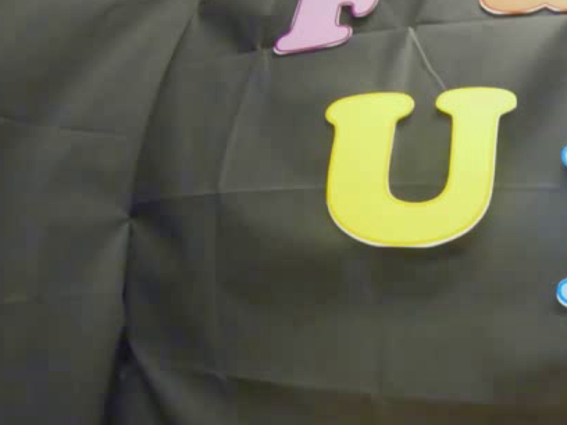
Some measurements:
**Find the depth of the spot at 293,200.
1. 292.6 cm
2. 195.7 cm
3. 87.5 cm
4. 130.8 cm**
3

